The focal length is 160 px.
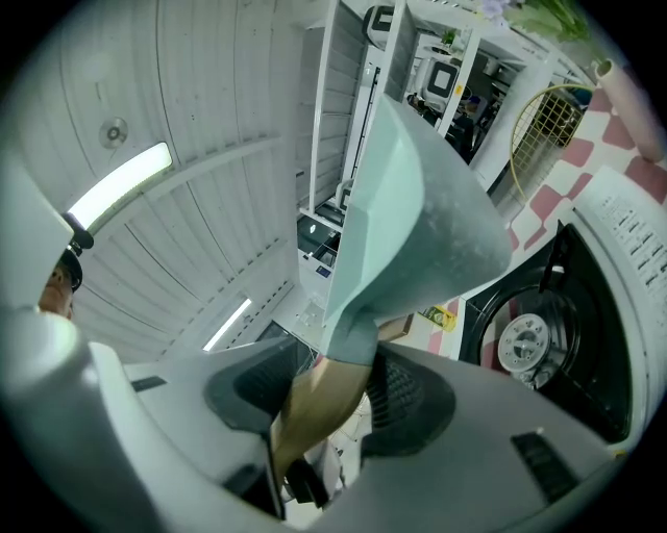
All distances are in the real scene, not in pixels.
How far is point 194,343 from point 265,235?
2.43 metres

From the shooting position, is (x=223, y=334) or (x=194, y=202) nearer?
(x=194, y=202)

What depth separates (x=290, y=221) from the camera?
292.6cm

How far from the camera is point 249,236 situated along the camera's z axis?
2470 millimetres

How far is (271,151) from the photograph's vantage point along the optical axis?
187.5 centimetres

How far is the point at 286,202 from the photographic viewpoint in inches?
101.45

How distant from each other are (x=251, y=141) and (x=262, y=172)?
499 mm

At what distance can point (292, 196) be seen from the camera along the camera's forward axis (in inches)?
97.37

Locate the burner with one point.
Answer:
(527, 339)

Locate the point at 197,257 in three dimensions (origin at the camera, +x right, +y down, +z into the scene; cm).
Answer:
(-177.7, -9.5, 171.7)

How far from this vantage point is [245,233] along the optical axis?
2349 millimetres

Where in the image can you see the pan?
[417, 229]

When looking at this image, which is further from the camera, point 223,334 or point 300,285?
point 300,285

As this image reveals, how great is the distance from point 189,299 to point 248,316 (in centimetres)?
205.5

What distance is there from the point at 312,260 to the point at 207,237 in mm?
3962

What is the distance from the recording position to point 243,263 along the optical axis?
264.6cm

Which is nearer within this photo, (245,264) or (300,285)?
(245,264)

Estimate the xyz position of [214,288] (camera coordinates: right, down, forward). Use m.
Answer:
(-1.940, 0.399, 2.237)

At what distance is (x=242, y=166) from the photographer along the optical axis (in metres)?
1.64
